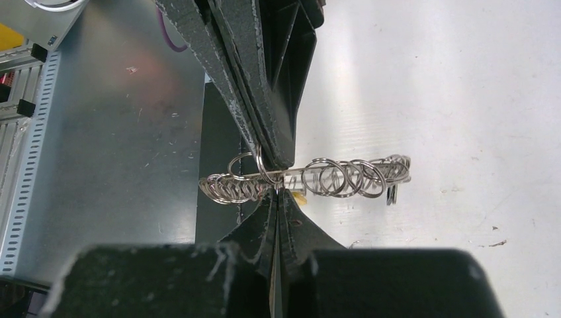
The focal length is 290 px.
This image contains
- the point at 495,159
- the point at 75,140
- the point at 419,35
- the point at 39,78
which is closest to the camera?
the point at 495,159

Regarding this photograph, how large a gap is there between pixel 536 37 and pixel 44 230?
76.1 cm

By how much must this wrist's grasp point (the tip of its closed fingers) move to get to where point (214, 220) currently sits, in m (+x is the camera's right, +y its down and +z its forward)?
(-0.091, 0.063, 0.244)

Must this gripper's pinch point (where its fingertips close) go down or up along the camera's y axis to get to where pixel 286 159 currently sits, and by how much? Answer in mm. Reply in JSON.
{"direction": "up", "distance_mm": 18}

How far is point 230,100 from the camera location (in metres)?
0.126

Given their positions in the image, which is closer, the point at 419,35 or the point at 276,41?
the point at 276,41

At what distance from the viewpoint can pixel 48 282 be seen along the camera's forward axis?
44.1 centimetres

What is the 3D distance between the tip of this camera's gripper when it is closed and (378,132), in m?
0.254

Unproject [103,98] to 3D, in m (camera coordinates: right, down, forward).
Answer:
(-0.320, -0.113, 0.510)

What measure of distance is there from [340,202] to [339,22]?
26.5 centimetres

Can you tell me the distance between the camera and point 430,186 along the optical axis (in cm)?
33.2

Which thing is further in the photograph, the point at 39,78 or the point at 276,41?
the point at 39,78

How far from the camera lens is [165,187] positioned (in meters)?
0.427

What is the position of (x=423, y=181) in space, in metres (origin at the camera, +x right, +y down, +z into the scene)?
(0.168, 0.024, 0.335)

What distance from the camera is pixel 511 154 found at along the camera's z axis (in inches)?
12.57

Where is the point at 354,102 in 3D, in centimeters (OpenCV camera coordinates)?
(9.8, -7.9, 38.3)

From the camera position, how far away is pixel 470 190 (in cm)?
32.1

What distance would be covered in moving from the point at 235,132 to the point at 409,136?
236 millimetres

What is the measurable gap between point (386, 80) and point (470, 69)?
0.100m

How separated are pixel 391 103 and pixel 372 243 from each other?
0.587ft

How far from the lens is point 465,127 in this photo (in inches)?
13.33

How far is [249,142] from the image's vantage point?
13.3cm

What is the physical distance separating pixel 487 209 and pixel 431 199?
57 millimetres

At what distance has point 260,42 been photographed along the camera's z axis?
0.116 m

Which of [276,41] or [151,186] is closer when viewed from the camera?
[276,41]

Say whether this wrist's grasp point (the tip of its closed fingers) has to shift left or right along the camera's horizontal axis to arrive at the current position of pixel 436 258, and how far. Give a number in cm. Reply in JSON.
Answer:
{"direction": "right", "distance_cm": 1.9}

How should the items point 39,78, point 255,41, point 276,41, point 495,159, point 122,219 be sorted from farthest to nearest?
point 39,78 > point 122,219 > point 495,159 > point 276,41 > point 255,41
